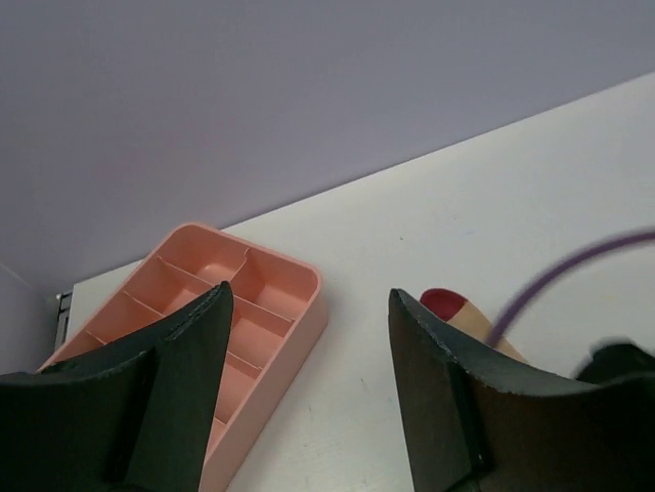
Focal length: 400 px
### Is the separation between point column 249, row 378 and the camera under 1.1 m?
1: Yes
2: No
1: Yes

### Distance of point column 308, row 458 from the lens?
1: 0.195 m
2: 0.403 m
3: 0.094 m
4: 0.831 m
2: 0.403 m

### What is the distance between the camera and point column 487, row 78?
1: 0.583 m
2: 0.140 m
3: 0.285 m
1: 0.583 m

### distance point column 308, row 458 and point column 417, row 282
1: 0.239 m
2: 0.060 m
3: 0.120 m
4: 0.030 m
1: 0.239 m

### How far is point column 417, row 282 from where the picture was taken?
1: 1.992 m
2: 1.263 m
3: 0.800 m
4: 0.507 m
4: 0.507 m

### Please tell me the depth of point column 598, row 59 as seen from the camera.
1: 0.621 m
2: 1.023 m
1: 0.621 m

### Tell me the distance from the viewpoint to point column 139, row 461.
1: 0.369 m
2: 0.170 m
3: 0.078 m
3: 0.078 m

